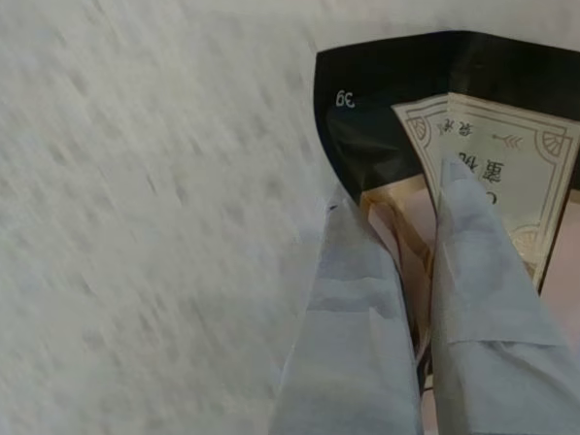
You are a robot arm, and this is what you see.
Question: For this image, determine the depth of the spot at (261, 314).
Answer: 0.135 meters

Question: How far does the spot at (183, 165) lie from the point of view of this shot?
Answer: 0.123 meters

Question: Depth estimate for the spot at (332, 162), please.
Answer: 0.120 meters

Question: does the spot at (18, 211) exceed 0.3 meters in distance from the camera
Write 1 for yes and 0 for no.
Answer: 0

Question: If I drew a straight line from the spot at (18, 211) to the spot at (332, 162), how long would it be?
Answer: 0.061 meters

